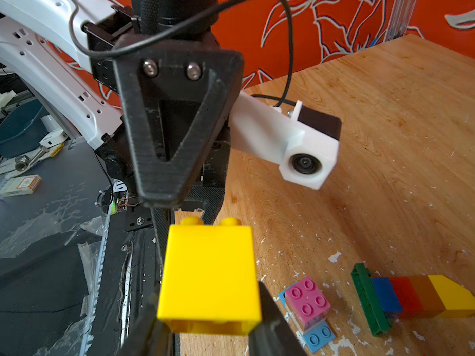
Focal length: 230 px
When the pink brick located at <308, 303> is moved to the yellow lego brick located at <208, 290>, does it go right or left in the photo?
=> left
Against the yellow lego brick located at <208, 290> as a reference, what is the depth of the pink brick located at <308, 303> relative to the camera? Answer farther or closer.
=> farther
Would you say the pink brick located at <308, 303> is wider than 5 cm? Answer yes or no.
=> no
